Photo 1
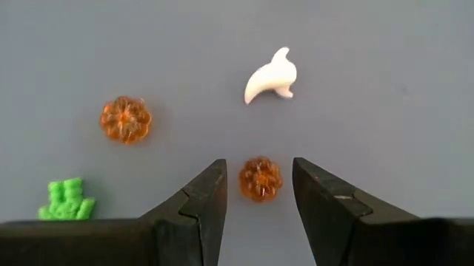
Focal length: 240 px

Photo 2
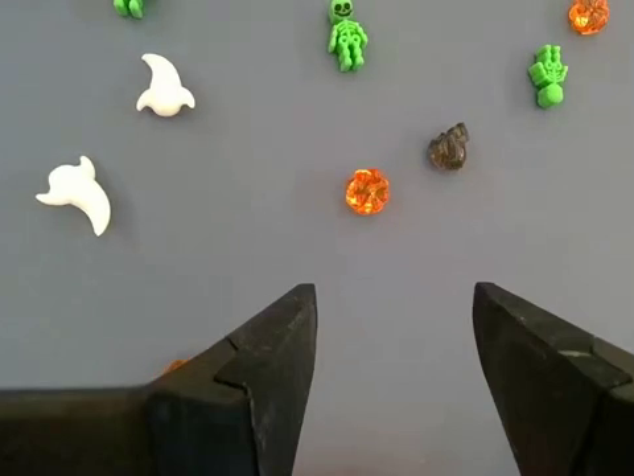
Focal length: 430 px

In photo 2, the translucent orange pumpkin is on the right.
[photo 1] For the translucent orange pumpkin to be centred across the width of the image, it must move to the right.
